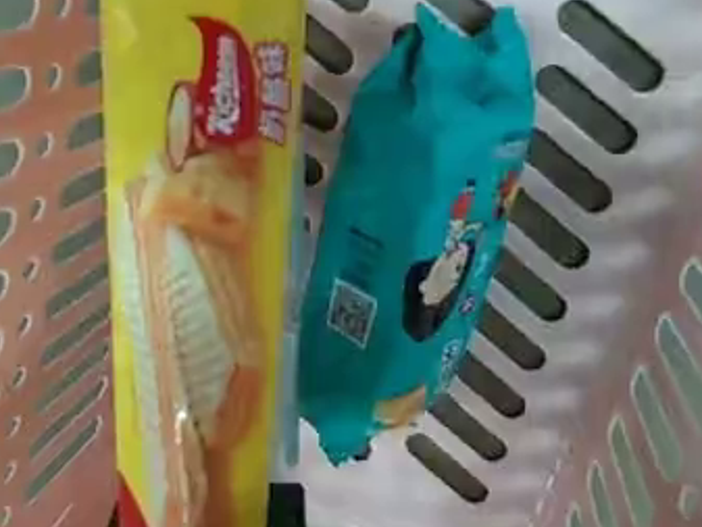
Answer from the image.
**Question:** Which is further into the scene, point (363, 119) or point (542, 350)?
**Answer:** point (542, 350)

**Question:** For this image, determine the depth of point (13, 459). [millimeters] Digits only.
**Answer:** 220

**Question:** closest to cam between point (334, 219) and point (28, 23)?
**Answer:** point (28, 23)

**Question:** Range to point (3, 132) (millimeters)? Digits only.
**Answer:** 164

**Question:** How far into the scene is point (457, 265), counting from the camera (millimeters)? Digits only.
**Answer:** 206

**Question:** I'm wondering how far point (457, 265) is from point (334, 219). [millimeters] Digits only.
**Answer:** 33

